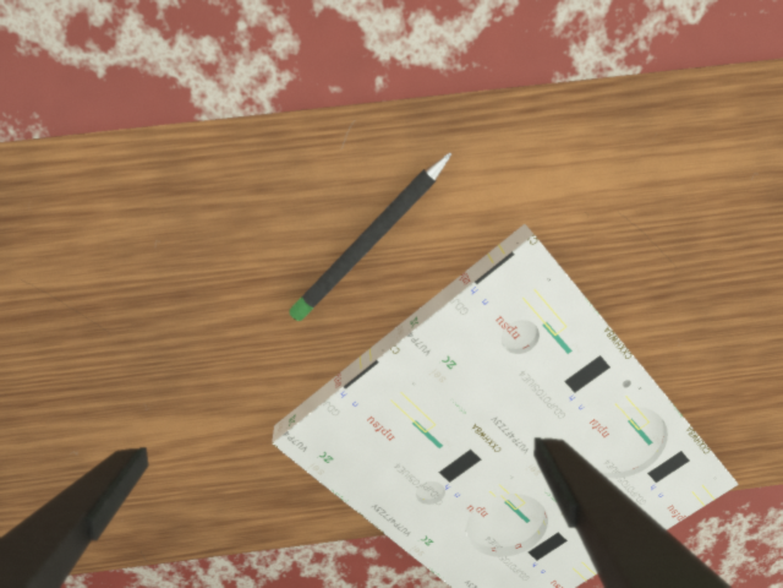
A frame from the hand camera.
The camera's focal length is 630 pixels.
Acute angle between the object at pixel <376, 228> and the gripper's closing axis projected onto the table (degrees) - 46 deg
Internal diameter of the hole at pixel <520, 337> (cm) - 2.0 centimeters
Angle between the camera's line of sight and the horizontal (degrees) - 65 deg
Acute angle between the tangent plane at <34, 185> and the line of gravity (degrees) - 90 deg
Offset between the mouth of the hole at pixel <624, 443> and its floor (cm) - 0.4 centimeters
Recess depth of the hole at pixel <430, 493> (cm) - 0.4 centimeters
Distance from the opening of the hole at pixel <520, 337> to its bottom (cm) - 0.5 centimeters
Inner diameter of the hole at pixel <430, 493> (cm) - 1.7 centimeters
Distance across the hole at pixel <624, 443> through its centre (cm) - 5.0 centimeters
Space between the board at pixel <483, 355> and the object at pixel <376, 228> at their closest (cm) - 3.9 centimeters
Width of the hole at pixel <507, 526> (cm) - 5.0 centimeters
